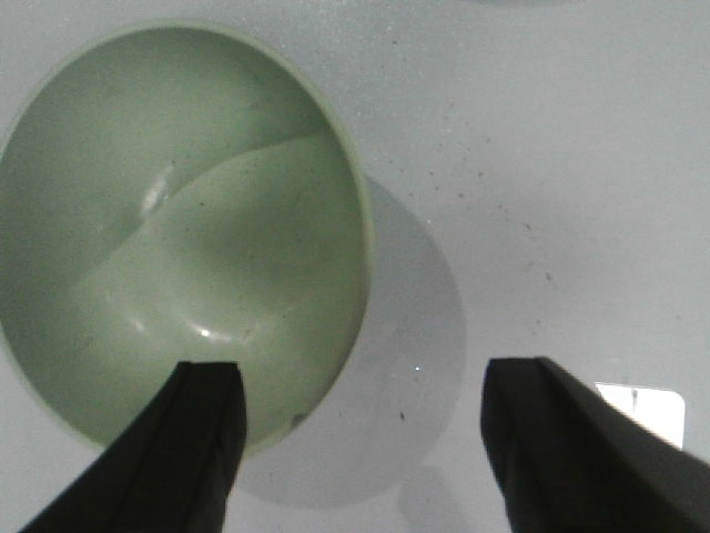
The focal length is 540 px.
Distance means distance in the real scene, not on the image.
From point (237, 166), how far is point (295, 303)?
6.2cm

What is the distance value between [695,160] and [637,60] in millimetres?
39

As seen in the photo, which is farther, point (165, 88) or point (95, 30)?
point (95, 30)

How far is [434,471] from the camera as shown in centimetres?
20.6

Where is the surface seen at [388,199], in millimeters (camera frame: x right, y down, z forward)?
(14, -21, 209)

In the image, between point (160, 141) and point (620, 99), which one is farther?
point (160, 141)

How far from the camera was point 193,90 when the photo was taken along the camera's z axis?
0.205m

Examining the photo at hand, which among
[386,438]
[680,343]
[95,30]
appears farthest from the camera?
[95,30]

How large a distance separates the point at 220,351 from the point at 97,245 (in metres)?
0.067

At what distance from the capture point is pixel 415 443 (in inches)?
8.19

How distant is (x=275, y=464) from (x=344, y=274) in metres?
0.083

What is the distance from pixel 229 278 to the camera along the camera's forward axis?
0.226 meters

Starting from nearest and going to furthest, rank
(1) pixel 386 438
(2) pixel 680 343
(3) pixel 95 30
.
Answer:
(2) pixel 680 343 → (1) pixel 386 438 → (3) pixel 95 30

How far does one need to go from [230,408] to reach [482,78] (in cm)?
15.4

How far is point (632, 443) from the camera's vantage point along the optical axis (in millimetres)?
80

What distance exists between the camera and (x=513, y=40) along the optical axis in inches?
7.82

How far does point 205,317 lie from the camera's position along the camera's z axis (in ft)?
0.753

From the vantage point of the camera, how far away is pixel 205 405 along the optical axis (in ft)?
0.315

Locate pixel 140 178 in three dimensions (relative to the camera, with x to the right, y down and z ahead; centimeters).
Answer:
(-8.9, -3.2, 23.2)

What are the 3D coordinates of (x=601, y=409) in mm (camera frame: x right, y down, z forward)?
(41, 25, 89)

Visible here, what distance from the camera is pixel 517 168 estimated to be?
7.80 inches

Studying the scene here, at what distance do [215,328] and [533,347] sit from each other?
4.95 inches

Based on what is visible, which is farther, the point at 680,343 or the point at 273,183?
the point at 273,183
